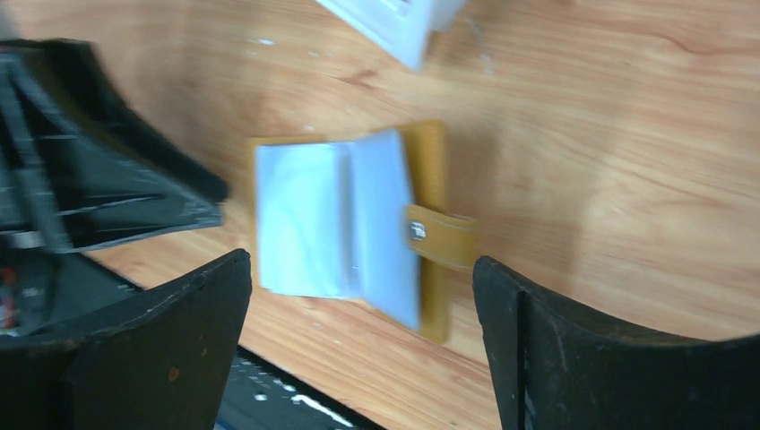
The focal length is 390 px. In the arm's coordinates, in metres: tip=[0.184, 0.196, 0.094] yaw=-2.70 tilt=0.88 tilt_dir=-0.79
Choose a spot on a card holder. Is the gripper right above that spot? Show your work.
Card holder: at (357, 237)
Going straight down, the gripper lands at: (391, 246)
Error right in the image ≈ -0.031 m
Error up in the image ≈ -0.001 m
Image right, in the arm's axes = (cos(yaw), sin(yaw)) = (cos(-2.70), sin(-2.70)) = (-0.904, -0.427)
Image up, in the arm's axes = (-sin(yaw), cos(yaw)) = (0.427, -0.904)
Move = error right × image right + error up × image up = -0.031 × (-0.904, -0.427) + (-0.001) × (0.427, -0.904) = (0.028, 0.014) m
Goal = tip + move = (0.184, 0.196) + (0.028, 0.014) = (0.212, 0.210) m
Length of the move = √(0.028² + 0.014²) = 0.031 m
Lined up (within 0.02 m)? 0.031 ≥ 0.02, so no
